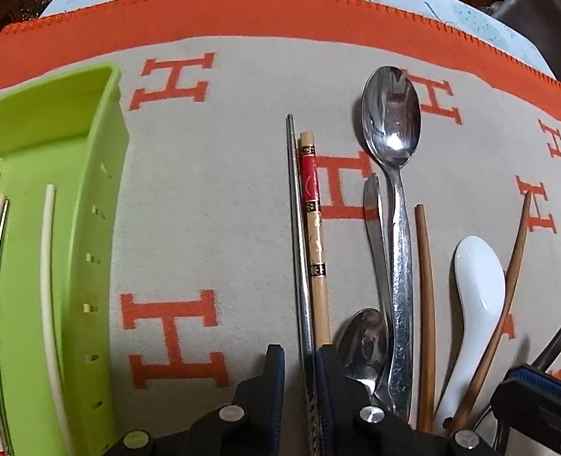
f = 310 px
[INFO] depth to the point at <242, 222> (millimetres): 146
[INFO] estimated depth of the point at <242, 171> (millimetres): 154
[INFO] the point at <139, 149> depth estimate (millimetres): 152
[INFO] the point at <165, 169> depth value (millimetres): 150
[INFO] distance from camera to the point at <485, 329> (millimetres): 131
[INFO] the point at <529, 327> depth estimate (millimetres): 151
